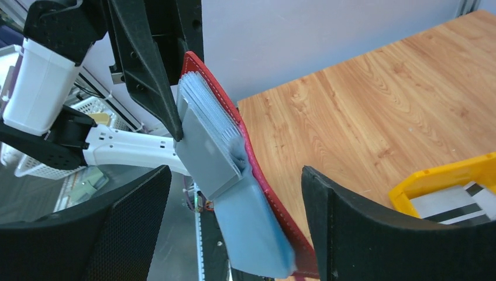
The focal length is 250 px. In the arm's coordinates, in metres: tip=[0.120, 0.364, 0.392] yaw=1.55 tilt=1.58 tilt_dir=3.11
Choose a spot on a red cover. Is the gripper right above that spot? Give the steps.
Red cover: at (305, 253)
Where the gripper would land: (235, 172)
Offset right in the picture ≈ 0.031 m
Offset up in the picture ≈ -0.038 m
Picture right, in the arm's axes = (cos(yaw), sin(yaw)) = (cos(1.55), sin(1.55)) = (0.021, 1.000)
Picture up, in the arm's axes = (-sin(yaw), cos(yaw)) = (-1.000, 0.021)
Move = offset right * picture right + offset up * picture up = 0.031 * (0.021, 1.000) + (-0.038) * (-1.000, 0.021) = (0.039, 0.030) m
Target = tip + move = (0.120, 0.364) + (0.039, 0.030) = (0.159, 0.394) m
Length of the move = sqrt(0.039^2 + 0.030^2) = 0.049 m
Lined up (within 0.02 m)? 0.049 >= 0.02, so no
